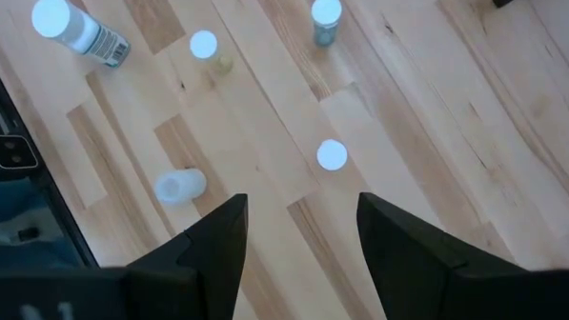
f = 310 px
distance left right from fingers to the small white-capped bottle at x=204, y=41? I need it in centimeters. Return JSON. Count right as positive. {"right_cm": -7.7}
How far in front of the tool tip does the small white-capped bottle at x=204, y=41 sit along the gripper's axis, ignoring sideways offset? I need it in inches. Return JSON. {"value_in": 8.3}
